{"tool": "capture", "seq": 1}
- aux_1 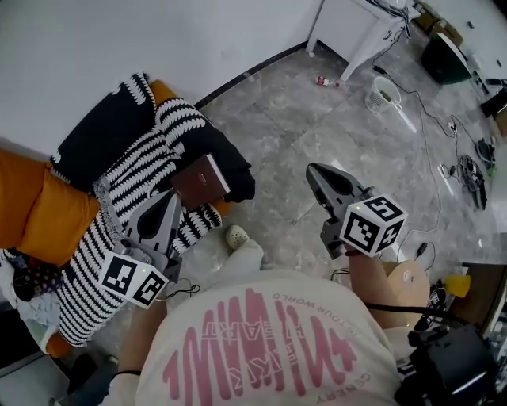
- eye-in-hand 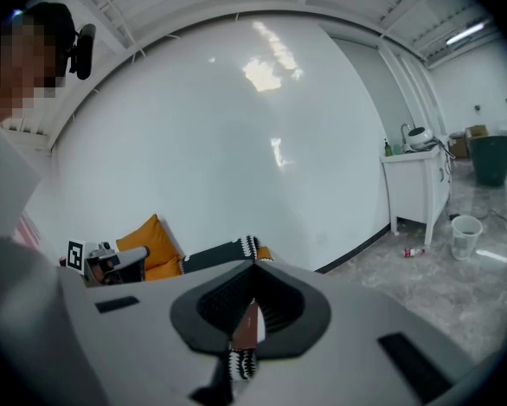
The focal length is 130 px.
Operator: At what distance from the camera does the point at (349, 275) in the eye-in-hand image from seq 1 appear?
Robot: 874 mm
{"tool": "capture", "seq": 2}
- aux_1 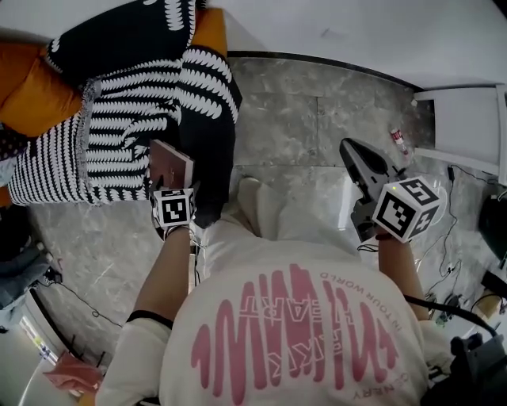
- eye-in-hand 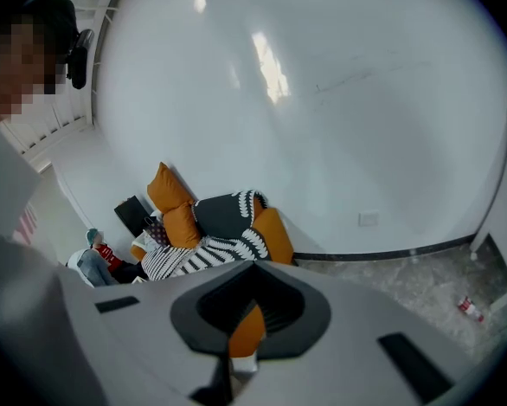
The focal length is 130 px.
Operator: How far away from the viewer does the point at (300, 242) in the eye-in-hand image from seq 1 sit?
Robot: 954 mm
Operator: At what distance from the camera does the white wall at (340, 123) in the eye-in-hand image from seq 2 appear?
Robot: 333 mm
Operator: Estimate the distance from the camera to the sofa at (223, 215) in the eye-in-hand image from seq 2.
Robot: 789 mm
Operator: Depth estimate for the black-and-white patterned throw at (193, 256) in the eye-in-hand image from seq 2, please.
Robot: 840 mm
